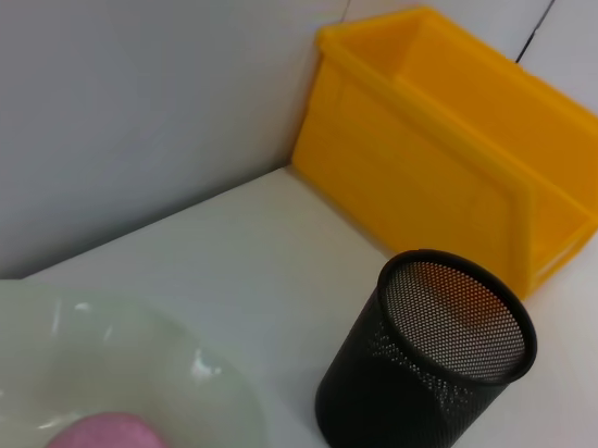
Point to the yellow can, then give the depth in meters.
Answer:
(443,157), 0.442 meters

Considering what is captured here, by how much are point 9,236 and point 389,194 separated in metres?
0.259

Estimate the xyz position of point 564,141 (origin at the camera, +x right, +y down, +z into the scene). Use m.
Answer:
(0.201, -0.062, 0.517)

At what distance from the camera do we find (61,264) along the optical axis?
16.05 inches

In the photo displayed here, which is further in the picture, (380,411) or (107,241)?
(107,241)

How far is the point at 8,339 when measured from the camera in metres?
0.317

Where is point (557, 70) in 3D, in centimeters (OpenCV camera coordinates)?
(30.7, -18.3, 81.4)

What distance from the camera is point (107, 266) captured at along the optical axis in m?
0.416

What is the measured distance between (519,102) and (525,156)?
0.043 metres

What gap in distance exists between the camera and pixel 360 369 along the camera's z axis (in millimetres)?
339

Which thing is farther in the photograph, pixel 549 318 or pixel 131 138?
pixel 549 318

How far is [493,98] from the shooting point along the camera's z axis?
542 mm

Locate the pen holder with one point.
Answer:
(421, 397)

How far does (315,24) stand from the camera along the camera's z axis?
1.531 ft

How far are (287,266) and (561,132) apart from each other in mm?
235

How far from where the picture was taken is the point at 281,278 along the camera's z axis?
456mm

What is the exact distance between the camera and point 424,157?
17.81 inches

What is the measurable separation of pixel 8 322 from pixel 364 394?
180 millimetres

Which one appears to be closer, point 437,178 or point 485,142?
point 437,178
